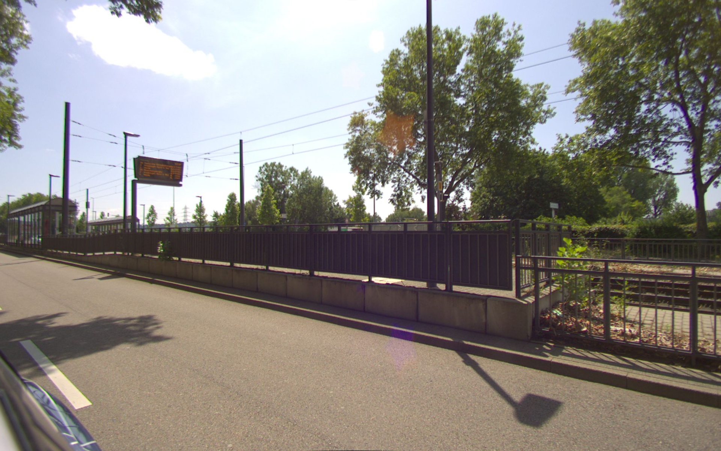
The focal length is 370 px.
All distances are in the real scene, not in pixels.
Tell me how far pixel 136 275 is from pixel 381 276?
30.7 ft

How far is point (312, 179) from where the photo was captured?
7816cm

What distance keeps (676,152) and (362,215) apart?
27.9 metres

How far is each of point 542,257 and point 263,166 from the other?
76806 mm

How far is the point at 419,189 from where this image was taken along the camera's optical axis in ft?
114

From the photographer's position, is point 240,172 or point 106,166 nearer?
point 106,166

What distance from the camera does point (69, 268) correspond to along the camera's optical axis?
52.0ft

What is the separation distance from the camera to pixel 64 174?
22.0 meters

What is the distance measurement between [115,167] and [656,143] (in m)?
35.4

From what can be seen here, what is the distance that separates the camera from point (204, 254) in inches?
383

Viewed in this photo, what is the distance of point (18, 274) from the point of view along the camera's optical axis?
13835mm

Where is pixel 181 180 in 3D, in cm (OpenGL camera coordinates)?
(-693, 167, -1495)

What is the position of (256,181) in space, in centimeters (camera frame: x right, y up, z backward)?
(-2018, 844, -7660)

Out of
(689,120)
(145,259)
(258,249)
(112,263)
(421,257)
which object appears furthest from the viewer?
(689,120)

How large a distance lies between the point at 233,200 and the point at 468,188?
4443 centimetres

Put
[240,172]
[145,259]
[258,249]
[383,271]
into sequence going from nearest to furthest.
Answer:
[383,271] < [258,249] < [145,259] < [240,172]

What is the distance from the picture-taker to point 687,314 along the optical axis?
655 centimetres

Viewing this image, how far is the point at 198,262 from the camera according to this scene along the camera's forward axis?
1054 cm

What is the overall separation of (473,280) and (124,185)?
14.3 meters

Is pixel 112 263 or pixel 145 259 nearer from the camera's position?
pixel 145 259

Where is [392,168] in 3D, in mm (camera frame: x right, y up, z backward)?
(3814, 5460, -38155)

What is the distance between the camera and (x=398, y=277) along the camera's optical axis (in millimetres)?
5715

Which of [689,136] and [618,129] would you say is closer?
[618,129]
